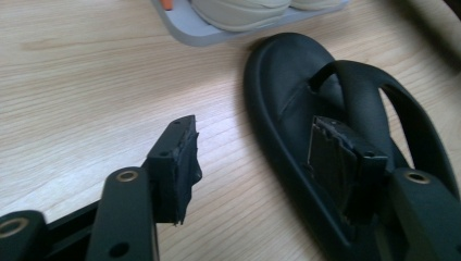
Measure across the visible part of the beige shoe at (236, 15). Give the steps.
Real span ≈ 6.8 cm
Endpoints: (200, 15), (282, 15)
Apparent span = 282 - 200 = 82 px
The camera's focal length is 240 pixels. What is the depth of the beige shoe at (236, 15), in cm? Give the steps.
Depth = focal length · real span / apparent span = 240 · 6.8 / 82 = 19.9 cm
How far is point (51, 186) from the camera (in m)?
0.13
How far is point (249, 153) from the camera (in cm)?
17.8
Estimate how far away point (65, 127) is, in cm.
14.5
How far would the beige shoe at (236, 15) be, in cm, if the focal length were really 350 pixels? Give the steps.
Depth = focal length · real span / apparent span = 350 · 6.8 / 82 = 29.0 cm
